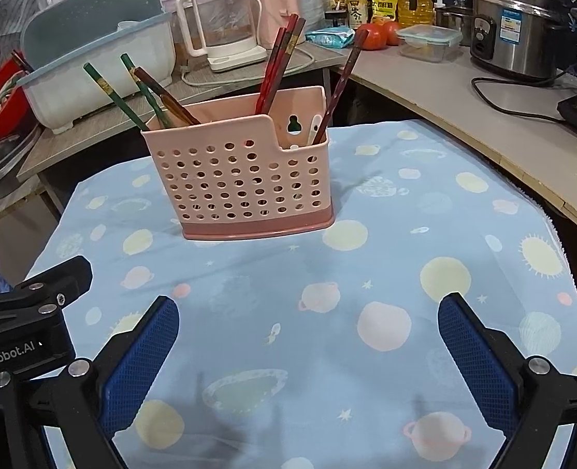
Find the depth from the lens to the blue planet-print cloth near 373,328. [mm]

Approximately 268 mm.

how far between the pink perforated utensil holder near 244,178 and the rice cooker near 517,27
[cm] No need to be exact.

About 67 cm, straight-line.

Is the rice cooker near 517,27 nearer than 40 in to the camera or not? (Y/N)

Y

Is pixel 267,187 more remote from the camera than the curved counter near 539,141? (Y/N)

N

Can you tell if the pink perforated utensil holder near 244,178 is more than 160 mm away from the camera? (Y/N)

Y

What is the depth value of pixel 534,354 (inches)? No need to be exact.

Around 8 in.

